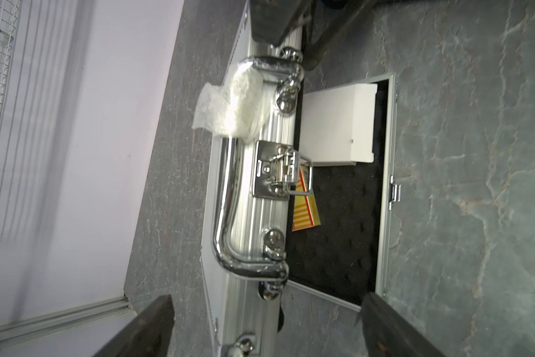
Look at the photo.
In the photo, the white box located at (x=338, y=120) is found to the right of the gripper.
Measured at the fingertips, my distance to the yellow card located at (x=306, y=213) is 15.7 cm.
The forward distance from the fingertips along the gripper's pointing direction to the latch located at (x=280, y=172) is 3.4 cm.
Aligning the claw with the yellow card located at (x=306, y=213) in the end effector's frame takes 5.0 cm right and 4.7 cm down.
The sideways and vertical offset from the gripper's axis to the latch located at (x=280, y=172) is 0.8 cm right and 4.7 cm up.
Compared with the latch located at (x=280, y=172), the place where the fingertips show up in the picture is lower.
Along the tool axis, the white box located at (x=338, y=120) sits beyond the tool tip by 13.5 cm.
